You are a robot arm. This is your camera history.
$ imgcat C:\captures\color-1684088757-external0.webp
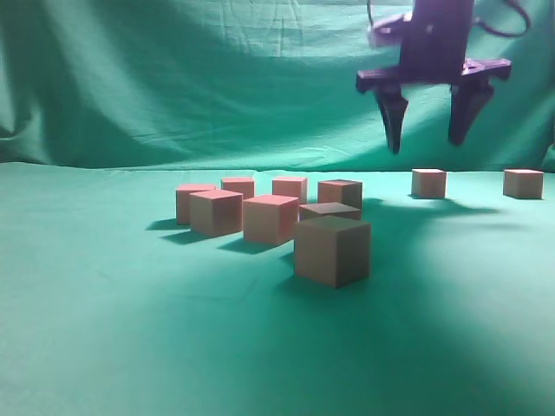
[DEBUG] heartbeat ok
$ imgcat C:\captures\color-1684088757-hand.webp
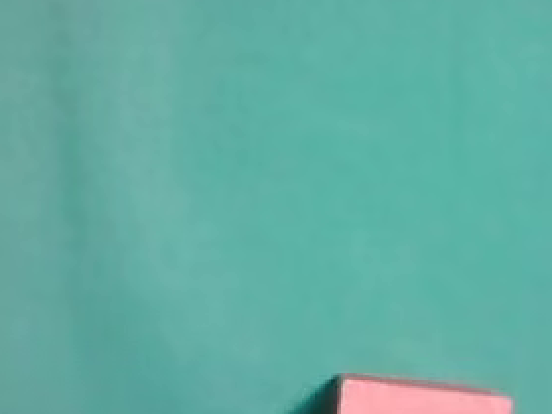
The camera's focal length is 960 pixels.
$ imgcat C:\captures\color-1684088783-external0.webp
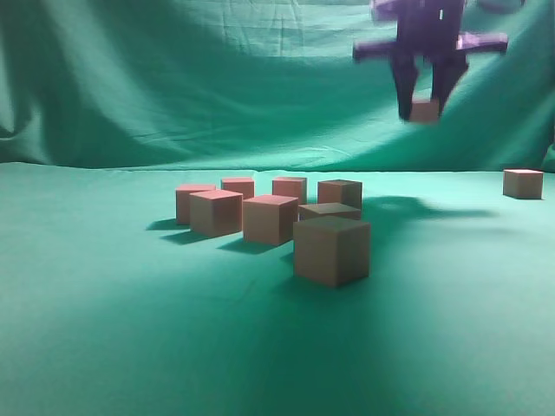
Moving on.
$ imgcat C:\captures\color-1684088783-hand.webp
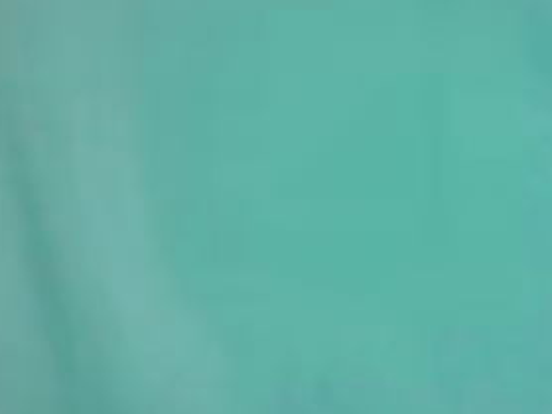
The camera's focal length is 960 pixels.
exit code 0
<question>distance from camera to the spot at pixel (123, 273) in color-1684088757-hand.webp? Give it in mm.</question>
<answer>It's about 191 millimetres away.</answer>
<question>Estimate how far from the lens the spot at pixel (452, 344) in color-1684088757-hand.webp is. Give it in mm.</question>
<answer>186 millimetres.</answer>
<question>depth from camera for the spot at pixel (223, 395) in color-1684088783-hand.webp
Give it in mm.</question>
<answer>About 200 millimetres from the camera.</answer>
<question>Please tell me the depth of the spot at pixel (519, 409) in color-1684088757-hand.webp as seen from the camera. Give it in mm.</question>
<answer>Looks like 184 millimetres.</answer>
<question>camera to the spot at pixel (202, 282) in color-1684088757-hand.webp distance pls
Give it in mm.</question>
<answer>About 190 millimetres.</answer>
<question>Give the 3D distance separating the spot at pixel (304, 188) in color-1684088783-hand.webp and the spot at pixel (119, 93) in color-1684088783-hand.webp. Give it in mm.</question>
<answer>~41 millimetres</answer>
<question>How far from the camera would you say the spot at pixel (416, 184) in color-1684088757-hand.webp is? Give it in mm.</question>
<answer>Somewhere near 190 millimetres.</answer>
